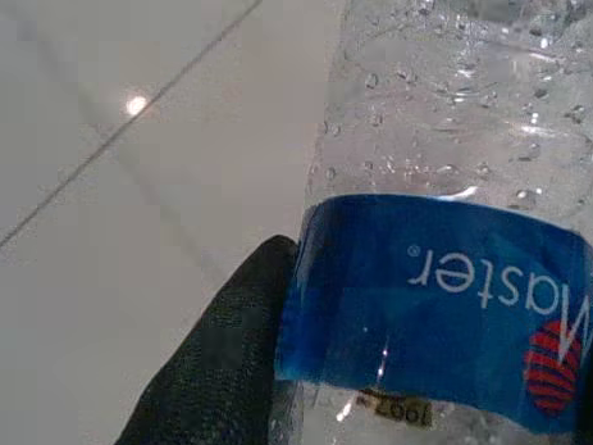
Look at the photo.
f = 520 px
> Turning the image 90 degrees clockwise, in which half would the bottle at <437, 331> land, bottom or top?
Bottom.
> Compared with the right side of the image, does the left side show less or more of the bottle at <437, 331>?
Less.
